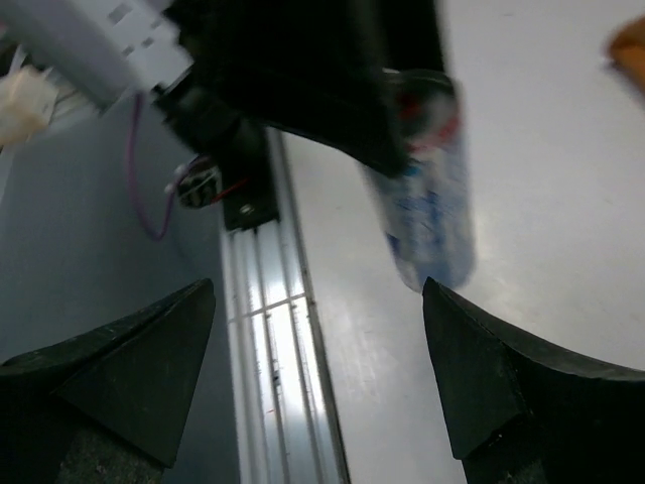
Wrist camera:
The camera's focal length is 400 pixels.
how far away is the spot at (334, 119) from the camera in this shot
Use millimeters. 149
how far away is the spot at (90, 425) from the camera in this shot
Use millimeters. 75
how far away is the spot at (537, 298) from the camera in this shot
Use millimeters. 329
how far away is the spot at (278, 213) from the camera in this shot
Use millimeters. 460
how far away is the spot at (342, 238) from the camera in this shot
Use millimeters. 421
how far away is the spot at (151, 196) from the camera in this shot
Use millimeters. 556
